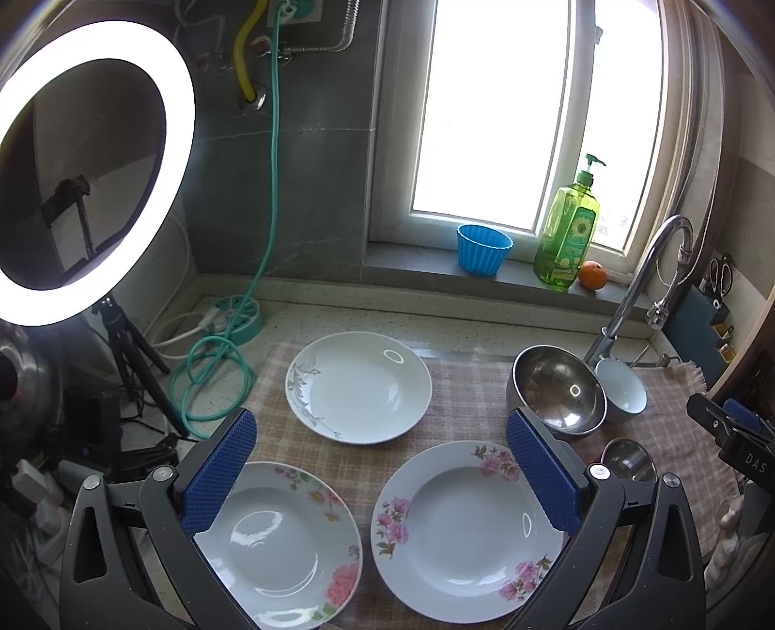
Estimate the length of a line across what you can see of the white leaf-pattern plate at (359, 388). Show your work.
True size ≈ 17.9 cm
Edge pixels: (286, 387), (431, 387)
Size in the image = 431 − 286 = 145 px
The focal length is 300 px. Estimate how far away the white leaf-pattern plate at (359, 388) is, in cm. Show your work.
Distance = focal length × true size ÷ size in the image = 300 × 17.9 ÷ 145 = 37.0 cm
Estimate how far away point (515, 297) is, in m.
0.54
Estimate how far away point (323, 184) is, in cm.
43.3
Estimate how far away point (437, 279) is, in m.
0.53
